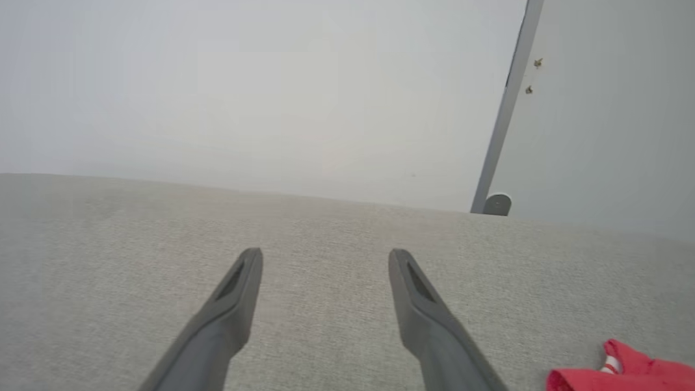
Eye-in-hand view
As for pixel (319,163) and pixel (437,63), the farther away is pixel (319,163).
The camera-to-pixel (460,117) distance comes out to 49.7 centimeters.
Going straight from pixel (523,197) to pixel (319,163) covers 35.9 centimeters.
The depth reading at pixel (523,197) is 58.3 centimeters.
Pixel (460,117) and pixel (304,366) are 42.4 centimeters apart.
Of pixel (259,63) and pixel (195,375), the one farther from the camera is pixel (259,63).
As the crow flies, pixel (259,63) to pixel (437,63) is 26.1 centimeters.
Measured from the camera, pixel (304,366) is 18.6 centimeters away.
